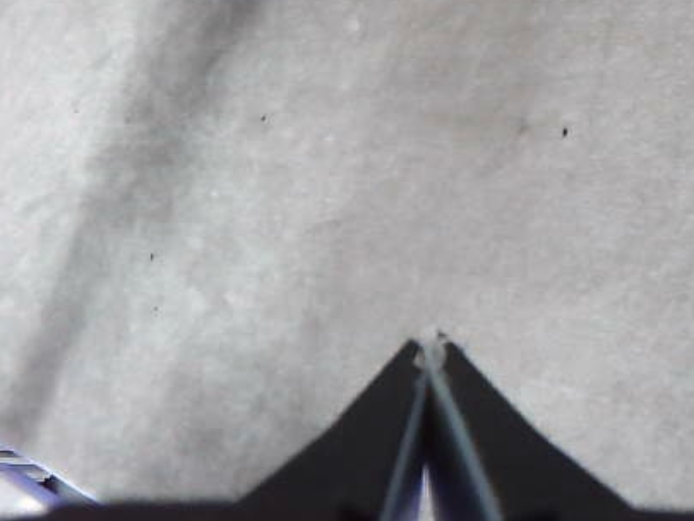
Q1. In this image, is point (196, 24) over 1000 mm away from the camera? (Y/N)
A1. N

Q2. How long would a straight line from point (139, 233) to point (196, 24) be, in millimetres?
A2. Approximately 160 mm.

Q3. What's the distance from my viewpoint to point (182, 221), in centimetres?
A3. Approximately 53.3 cm.

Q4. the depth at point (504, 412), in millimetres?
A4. Approximately 102 mm.

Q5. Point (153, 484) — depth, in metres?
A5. Roughly 0.487 m from the viewpoint.

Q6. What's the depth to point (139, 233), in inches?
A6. 22.0 in, roughly.

